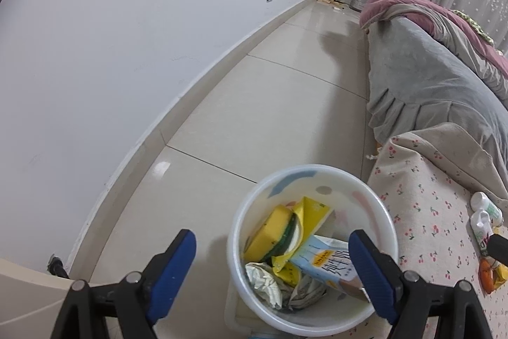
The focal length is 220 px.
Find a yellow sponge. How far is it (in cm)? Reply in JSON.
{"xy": [269, 234], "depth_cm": 26.0}
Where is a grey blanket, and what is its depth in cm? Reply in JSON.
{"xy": [421, 87], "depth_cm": 35.7}
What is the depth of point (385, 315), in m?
0.06
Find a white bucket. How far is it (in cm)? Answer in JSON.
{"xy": [359, 209], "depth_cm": 25.7}
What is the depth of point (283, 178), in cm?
23.7
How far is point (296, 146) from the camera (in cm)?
65.4
